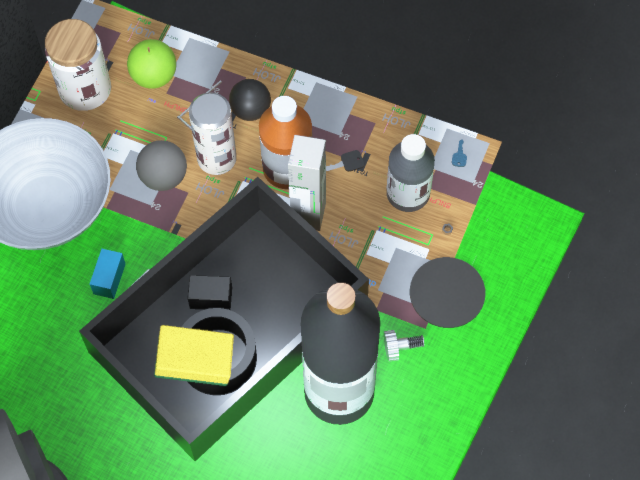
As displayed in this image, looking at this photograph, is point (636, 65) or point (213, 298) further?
point (636, 65)

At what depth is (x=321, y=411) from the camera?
5.776 feet

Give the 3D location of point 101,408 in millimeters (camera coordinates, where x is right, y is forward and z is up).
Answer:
(-272, 1800, -209)

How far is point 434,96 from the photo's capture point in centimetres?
280.6

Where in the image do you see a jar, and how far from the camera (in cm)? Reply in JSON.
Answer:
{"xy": [77, 64], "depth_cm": 187.0}

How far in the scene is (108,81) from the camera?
1962 mm

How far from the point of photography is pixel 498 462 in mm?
2502

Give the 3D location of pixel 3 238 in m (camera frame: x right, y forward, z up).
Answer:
(-0.406, 1.858, 0.002)

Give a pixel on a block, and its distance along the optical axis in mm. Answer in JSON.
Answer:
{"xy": [107, 273], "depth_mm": 1839}

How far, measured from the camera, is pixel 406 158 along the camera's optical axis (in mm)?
1808

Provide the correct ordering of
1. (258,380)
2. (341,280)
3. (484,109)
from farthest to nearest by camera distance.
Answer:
1. (484,109)
2. (341,280)
3. (258,380)

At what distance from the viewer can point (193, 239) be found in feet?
5.95

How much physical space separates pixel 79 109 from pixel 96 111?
0.02 m

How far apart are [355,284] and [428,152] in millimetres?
194

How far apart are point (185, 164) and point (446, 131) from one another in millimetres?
356

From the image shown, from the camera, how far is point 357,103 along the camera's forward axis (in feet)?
6.49

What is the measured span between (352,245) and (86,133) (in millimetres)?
377

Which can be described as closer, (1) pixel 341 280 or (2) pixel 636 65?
(1) pixel 341 280

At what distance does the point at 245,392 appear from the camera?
172.9 cm
